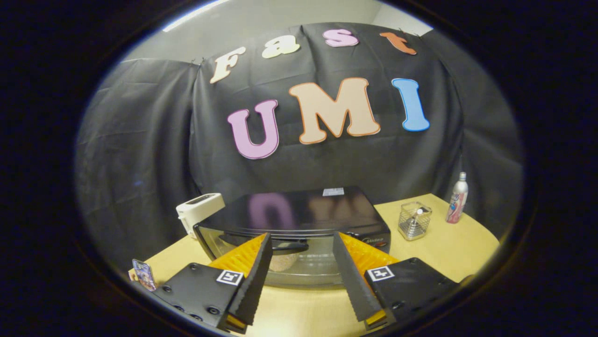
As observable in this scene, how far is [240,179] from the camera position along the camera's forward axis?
764mm

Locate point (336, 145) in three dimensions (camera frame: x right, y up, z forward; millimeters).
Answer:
(138, 139, 611)

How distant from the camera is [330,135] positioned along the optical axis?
607 millimetres

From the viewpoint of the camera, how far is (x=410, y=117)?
20.16 inches

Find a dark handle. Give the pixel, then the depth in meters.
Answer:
(287, 244), 0.180 meters

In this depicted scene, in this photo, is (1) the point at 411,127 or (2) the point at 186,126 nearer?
(1) the point at 411,127

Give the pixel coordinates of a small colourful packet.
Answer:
[144, 274]

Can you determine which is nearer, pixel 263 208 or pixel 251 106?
pixel 263 208

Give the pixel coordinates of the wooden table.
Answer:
[448,247]

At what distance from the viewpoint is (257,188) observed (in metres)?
0.75

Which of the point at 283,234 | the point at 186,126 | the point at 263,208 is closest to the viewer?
the point at 283,234

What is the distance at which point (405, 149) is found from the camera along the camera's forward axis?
0.56 metres

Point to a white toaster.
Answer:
[198, 210]

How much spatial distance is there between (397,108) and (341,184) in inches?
18.52

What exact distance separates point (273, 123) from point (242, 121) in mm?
182

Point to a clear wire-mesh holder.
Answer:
[413, 220]

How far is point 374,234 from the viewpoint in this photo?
15.7 cm

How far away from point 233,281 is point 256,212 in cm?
23.3

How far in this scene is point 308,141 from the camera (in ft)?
2.07

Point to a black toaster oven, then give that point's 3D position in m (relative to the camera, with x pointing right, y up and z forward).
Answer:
(299, 213), at (-0.007, -0.077, 0.255)

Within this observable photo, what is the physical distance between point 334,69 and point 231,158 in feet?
2.39

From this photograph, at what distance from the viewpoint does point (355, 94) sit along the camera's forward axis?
21.37 inches

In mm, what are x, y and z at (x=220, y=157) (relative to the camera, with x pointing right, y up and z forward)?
(-463, 113, 763)
